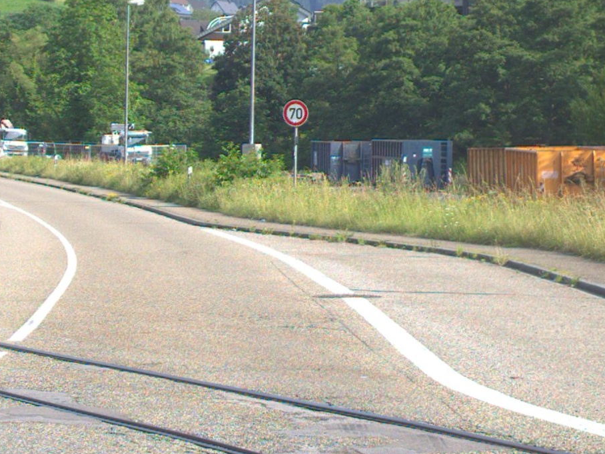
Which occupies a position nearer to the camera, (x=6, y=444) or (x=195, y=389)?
(x=6, y=444)

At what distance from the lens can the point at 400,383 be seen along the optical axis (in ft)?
50.0

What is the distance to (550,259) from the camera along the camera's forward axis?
32734 millimetres

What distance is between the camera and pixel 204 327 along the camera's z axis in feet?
67.0

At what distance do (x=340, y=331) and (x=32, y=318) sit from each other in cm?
325

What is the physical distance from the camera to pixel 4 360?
1660cm

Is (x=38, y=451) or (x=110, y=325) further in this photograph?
(x=110, y=325)

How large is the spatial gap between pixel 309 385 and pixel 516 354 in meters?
3.29

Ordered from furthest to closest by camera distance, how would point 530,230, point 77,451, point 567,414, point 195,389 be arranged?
1. point 530,230
2. point 195,389
3. point 567,414
4. point 77,451

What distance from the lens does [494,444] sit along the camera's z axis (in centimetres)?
1208

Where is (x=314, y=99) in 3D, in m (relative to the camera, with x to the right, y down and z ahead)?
(0.27, -2.89, 51.98)

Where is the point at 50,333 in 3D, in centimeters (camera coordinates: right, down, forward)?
(-218, 91, 1975)

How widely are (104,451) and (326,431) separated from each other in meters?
1.45

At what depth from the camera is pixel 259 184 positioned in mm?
61756

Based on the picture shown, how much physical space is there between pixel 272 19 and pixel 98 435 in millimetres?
59963

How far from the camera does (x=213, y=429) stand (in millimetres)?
12443

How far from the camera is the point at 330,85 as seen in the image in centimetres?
5224

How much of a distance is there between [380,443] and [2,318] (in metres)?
9.94

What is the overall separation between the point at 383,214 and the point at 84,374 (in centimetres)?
2973

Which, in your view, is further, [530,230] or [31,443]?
[530,230]

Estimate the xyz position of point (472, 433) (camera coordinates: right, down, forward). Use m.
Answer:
(0.93, 1.12, 12.49)

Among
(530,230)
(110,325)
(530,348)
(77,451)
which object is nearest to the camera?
(77,451)

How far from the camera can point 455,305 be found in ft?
78.6
